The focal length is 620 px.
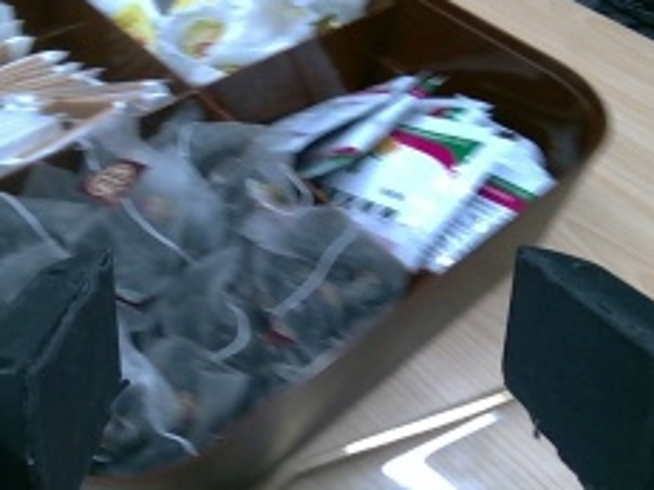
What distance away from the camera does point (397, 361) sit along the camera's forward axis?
0.751 feet

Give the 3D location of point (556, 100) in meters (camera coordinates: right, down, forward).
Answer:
(0.097, -0.062, 0.274)

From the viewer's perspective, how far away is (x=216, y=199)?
20.3cm

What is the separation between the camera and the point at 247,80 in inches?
10.43

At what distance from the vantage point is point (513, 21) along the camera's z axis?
0.41m

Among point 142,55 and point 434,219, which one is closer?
point 434,219

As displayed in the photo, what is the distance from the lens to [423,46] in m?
0.31

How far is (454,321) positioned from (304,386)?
0.11m

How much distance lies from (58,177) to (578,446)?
185 millimetres

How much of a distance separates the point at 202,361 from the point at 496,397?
119mm

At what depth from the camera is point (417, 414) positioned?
0.748ft

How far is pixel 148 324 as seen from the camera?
0.593 feet

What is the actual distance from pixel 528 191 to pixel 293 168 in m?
0.09

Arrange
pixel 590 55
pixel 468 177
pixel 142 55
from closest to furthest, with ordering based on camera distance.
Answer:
pixel 468 177 → pixel 142 55 → pixel 590 55

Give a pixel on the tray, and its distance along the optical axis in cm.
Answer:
(511, 52), 28.1 cm

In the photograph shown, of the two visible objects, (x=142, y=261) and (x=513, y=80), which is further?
(x=513, y=80)

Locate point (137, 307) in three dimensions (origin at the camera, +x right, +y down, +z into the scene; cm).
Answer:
(-5.8, 1.9, 18.2)

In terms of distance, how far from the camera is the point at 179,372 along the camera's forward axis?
169 millimetres
